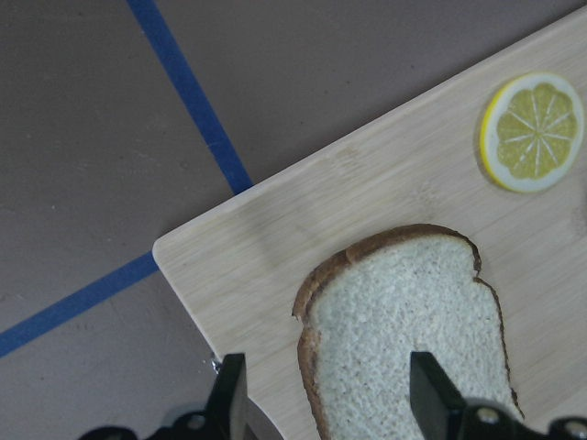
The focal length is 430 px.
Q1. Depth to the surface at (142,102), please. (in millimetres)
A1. 183 millimetres

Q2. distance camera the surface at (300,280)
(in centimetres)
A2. 20.1 centimetres

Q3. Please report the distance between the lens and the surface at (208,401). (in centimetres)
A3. 12.1 centimetres

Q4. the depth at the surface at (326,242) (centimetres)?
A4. 19.9 centimetres

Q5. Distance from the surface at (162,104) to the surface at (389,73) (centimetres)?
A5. 10.6 centimetres

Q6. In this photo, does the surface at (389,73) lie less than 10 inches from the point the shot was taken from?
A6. Yes

